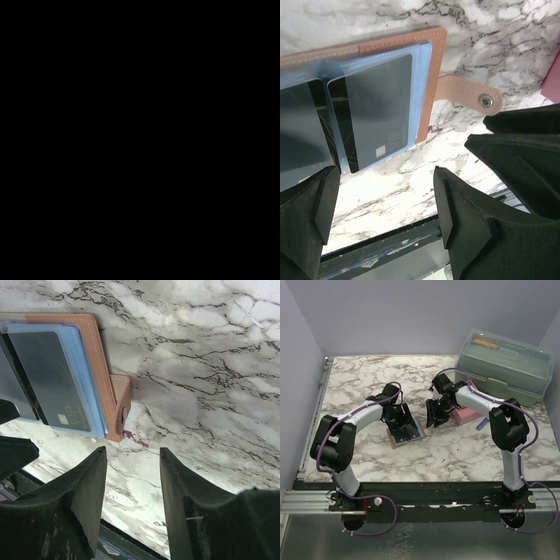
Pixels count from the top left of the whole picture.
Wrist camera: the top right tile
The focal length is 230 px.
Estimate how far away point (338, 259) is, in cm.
34.2
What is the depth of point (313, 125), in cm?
13.2
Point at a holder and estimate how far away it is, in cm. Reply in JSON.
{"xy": [438, 52], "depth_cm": 15.0}
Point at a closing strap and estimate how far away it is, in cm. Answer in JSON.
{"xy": [467, 96], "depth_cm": 17.6}
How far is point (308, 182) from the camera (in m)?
0.11
